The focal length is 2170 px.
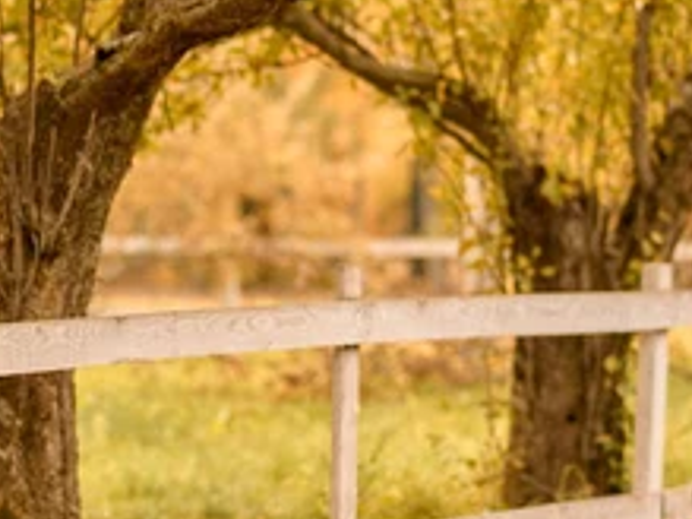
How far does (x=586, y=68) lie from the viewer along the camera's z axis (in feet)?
36.6

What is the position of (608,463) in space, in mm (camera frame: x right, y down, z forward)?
(1327, 1037, 11121)

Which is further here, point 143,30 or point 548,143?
point 548,143

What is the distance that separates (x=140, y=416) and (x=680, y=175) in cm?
621

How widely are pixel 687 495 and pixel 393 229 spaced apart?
33.7 metres

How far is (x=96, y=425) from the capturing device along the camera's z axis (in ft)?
50.9

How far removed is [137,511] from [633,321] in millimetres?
3544

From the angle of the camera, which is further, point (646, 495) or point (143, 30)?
point (646, 495)

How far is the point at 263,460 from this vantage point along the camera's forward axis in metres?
13.7

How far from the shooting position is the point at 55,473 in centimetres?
803

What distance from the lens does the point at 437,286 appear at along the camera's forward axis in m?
26.8

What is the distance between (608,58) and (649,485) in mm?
2714

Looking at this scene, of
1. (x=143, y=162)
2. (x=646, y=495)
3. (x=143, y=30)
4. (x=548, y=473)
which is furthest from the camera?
(x=143, y=162)

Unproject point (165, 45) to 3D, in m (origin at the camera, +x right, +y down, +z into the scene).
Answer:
(-0.61, -0.72, 7.37)

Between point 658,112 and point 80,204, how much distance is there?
14.6 ft

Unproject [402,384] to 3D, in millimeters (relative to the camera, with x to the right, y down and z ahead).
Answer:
(479, 1054, 18378)

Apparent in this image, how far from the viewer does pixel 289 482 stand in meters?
12.7

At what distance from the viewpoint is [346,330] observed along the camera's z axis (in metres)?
7.78

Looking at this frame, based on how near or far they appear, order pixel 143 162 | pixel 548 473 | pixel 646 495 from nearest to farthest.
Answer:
pixel 646 495 < pixel 548 473 < pixel 143 162

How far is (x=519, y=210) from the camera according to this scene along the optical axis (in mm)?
11094

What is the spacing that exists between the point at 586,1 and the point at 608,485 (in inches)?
96.5

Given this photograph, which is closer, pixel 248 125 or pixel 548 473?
pixel 548 473

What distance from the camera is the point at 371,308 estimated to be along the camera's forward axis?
7893 millimetres
